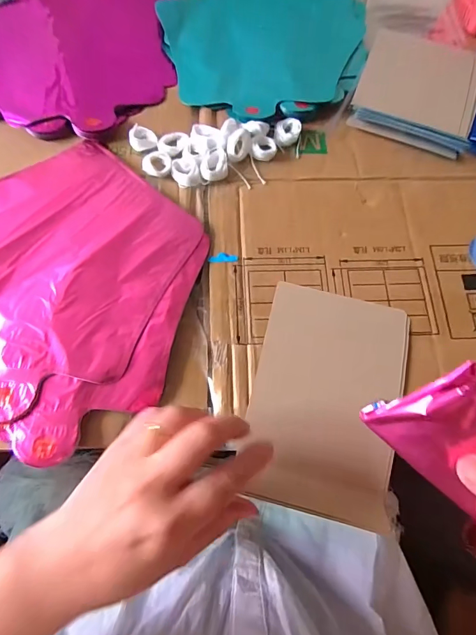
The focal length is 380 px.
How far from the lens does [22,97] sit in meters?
0.400

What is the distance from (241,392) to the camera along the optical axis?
30.6cm

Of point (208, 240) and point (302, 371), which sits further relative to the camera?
point (208, 240)

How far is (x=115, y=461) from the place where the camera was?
215mm

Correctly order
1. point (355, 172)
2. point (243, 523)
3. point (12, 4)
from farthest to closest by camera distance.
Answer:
point (12, 4) → point (243, 523) → point (355, 172)

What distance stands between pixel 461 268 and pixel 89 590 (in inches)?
14.46

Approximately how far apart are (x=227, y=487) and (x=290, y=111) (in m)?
0.369

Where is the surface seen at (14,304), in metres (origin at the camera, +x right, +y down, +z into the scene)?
(-0.184, -0.011, 0.313)

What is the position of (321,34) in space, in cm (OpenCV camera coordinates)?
(10.1, -34.3, 46.7)

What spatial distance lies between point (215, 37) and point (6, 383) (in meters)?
0.441

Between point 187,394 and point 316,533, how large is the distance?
259 mm

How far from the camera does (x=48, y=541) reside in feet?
0.663

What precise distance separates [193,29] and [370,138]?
253mm

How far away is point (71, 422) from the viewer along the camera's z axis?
0.913 feet

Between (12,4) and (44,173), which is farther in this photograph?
(12,4)

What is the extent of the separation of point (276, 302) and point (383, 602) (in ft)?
1.042

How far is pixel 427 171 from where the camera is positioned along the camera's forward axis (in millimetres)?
387

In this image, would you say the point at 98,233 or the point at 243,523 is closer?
the point at 98,233

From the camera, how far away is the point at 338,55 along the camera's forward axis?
44.4cm

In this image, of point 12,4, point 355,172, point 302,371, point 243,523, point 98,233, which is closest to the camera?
point 302,371

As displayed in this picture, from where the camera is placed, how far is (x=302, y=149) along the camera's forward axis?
394mm

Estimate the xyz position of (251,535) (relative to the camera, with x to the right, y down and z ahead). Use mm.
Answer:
(14, 237, 416)

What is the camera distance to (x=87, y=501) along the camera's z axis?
0.688 feet
